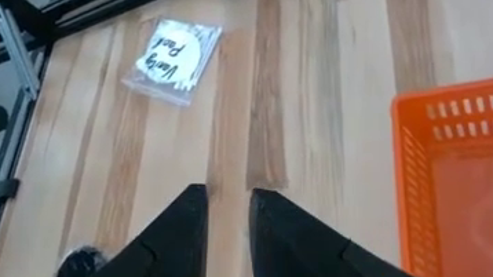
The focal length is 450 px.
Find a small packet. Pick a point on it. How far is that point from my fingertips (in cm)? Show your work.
Where the fingertips would meet: at (228, 201), depth ≈ 10.9 cm
Small packet: at (165, 73), depth ≈ 50.5 cm
Ahead = object depth - fingertip depth = 50.5 - 10.9 = 39.6 cm
Right of the fingertips ≈ -3.2 cm
Down from the fingertips ≈ -7.6 cm
Distance = √(ahead² + right² + down²) = √(39.6² + (-3.2)² + (-7.6)²) = 40.4 cm
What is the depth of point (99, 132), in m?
0.552
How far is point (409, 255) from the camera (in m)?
0.252
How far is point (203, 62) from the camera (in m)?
0.496
